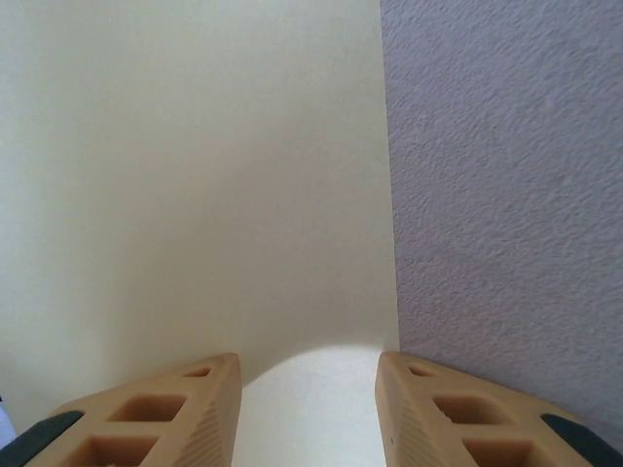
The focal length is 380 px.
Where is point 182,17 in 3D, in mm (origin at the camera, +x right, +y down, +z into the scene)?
(-31, -53, 95)

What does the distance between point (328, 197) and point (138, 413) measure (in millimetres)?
58

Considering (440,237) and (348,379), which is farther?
(348,379)

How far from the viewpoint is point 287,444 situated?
12.8 cm

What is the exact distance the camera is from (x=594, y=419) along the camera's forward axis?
0.220 ft

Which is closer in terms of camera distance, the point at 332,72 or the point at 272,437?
the point at 332,72

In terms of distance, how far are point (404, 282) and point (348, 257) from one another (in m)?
0.01

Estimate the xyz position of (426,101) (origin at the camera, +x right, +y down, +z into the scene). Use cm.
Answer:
(2.1, -2.3, 6.7)

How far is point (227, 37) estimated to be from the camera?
0.292 feet

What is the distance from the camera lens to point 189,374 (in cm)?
7.9

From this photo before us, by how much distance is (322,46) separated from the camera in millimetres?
76

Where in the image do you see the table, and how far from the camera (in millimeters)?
(506, 195), 64 millimeters

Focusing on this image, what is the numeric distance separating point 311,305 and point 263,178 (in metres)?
0.04

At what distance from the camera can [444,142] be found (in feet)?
0.22

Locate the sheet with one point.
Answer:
(196,175)

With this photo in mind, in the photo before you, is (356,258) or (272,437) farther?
(272,437)

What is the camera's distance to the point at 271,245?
10.2 cm

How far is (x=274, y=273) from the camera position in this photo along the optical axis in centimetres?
10.5
